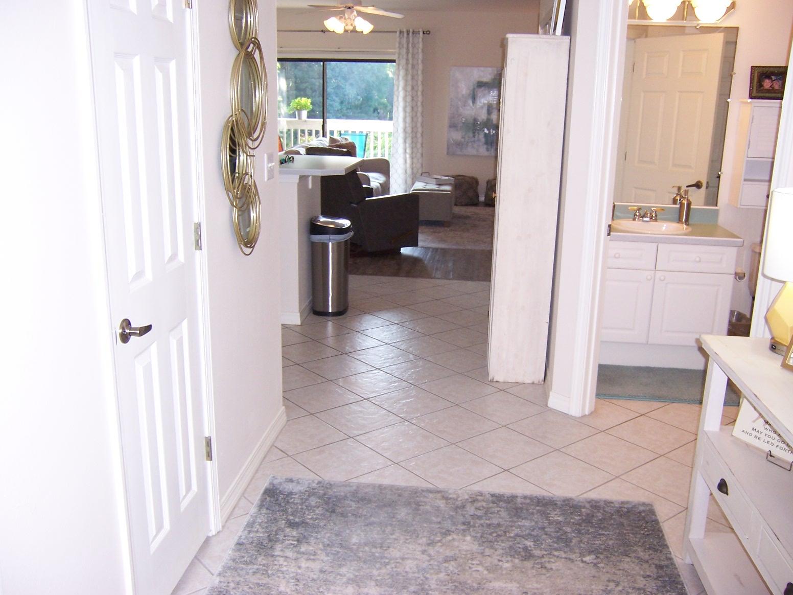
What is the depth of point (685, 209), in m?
4.590
